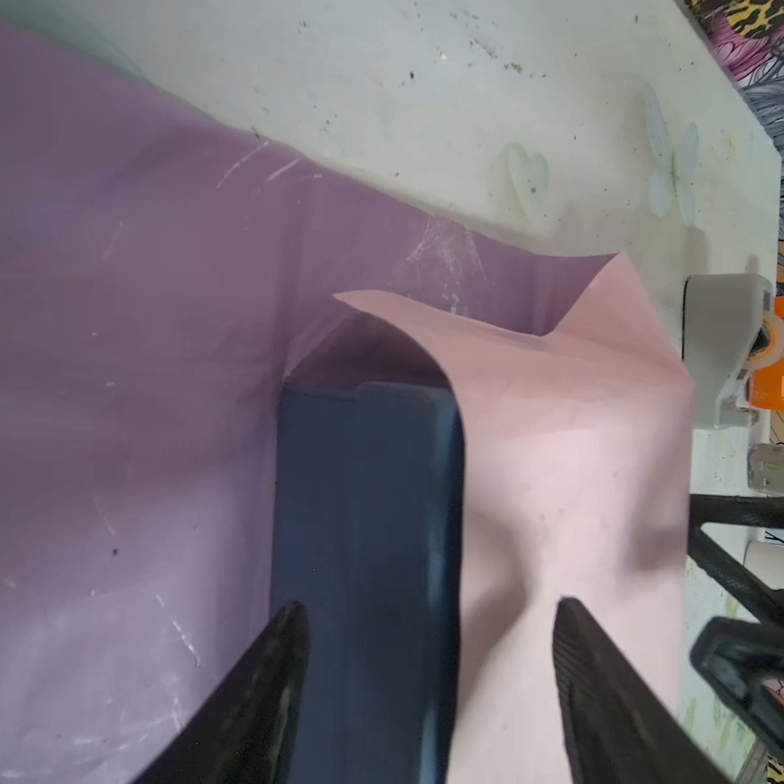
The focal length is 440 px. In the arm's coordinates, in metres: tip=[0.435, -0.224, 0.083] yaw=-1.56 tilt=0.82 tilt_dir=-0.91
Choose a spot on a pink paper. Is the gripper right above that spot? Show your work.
Pink paper: at (538, 469)
Going straight down, the gripper lands at: (430, 632)
Gap right in the picture ≈ 0.022 m
Gap up in the picture ≈ 0.032 m
Picture right, in the arm's axes = (cos(yaw), sin(yaw)) = (cos(-1.56), sin(-1.56)) = (0.011, -1.000)
Picture up, in the arm's axes = (-sin(yaw), cos(yaw)) = (1.000, 0.011)
Move = gap right × picture right + gap up × picture up = 0.022 × (0.011, -1.000) + 0.032 × (1.000, 0.011) = (0.032, -0.022) m
Goal = tip + move = (0.435, -0.224) + (0.032, -0.022) = (0.467, -0.246) m
Distance to move = √(0.032² + (-0.022)²) = 0.039 m
Lined up (within 0.02 m)? 0.039 ≥ 0.02, so no
